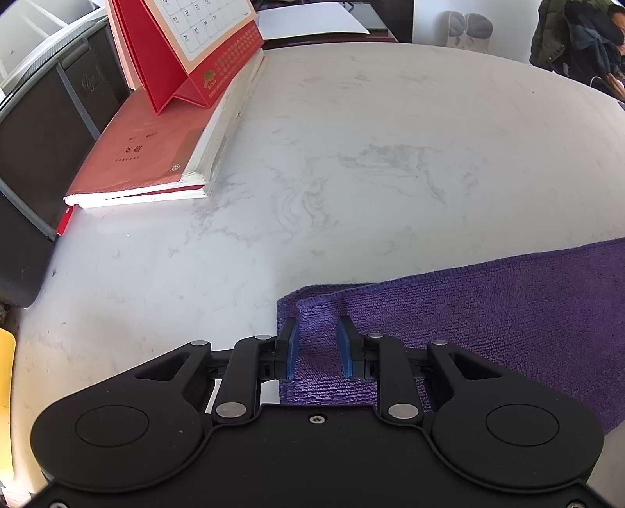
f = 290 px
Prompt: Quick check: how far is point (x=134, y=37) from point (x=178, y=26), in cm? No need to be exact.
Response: 5 centimetres

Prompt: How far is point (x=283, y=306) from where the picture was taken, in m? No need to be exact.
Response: 0.18 metres

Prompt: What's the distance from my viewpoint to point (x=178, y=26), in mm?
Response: 183 millimetres

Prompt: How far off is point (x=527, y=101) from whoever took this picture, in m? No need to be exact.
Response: 0.27 metres

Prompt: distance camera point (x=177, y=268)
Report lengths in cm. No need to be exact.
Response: 20 centimetres

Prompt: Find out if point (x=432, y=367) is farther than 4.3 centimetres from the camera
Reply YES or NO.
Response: YES

